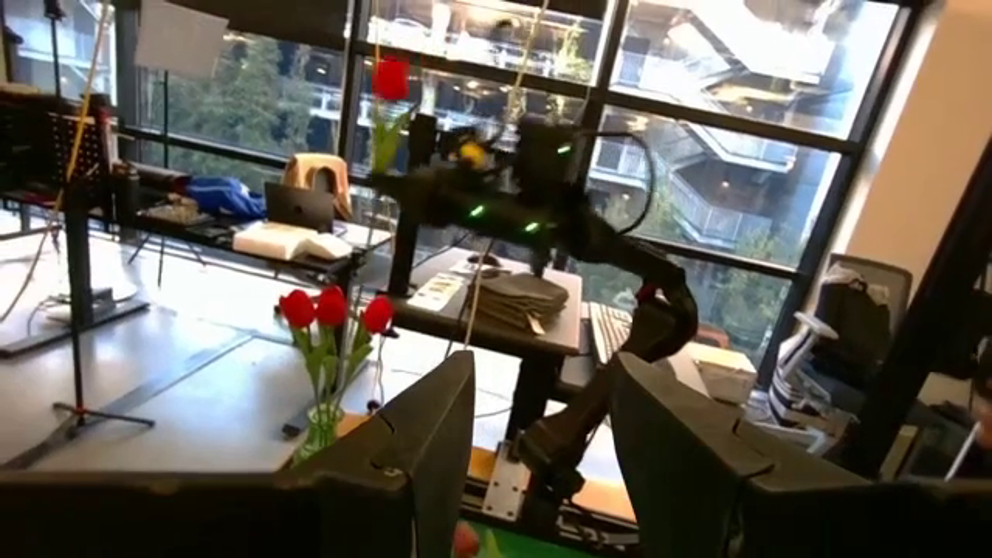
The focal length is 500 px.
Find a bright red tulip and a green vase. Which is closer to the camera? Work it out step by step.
Bright red tulip: pixel (332, 303), depth: about 55.0 cm
Green vase: pixel (326, 417), depth: about 65.5 cm
Comparison: 55.0 < 65.5
Answer: bright red tulip
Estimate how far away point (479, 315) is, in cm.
108.2
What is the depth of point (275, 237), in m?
1.914
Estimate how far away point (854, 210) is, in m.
2.946
